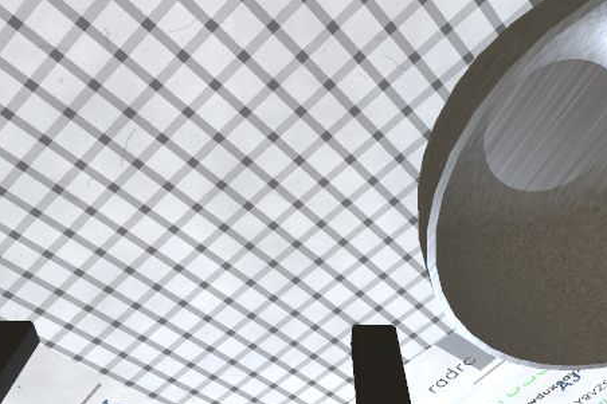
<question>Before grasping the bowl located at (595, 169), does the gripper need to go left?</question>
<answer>No</answer>
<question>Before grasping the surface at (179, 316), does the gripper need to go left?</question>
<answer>Yes</answer>
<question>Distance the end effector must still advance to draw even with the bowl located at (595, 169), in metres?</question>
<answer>0.13 m.</answer>
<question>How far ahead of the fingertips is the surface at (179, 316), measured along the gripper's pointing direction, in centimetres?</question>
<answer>About 11 cm, forward only.</answer>
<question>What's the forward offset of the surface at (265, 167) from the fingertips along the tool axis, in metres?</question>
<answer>I'd say 0.12 m.</answer>
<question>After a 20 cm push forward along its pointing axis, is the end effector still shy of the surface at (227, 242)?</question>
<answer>No</answer>
